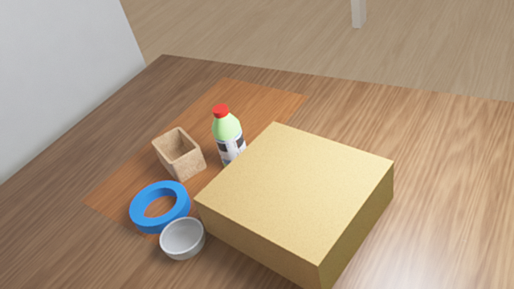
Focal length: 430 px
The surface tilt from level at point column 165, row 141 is 90°.
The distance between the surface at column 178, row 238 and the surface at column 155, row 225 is 4.9 centimetres.
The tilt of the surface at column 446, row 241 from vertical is 90°.
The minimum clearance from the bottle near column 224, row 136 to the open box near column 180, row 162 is 3.7 centimetres.
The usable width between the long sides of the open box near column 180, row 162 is 5.9 centimetres.
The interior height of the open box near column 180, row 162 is 5.0 centimetres.
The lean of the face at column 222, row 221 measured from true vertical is 0°.
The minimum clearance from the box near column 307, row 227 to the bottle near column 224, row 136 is 4.5 centimetres.
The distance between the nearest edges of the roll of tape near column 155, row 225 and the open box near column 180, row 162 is 1.7 centimetres.
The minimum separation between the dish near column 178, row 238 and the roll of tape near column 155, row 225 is 0.6 centimetres.
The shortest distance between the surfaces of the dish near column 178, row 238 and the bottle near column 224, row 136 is 14.6 centimetres.
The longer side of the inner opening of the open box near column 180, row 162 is 9.2 centimetres.
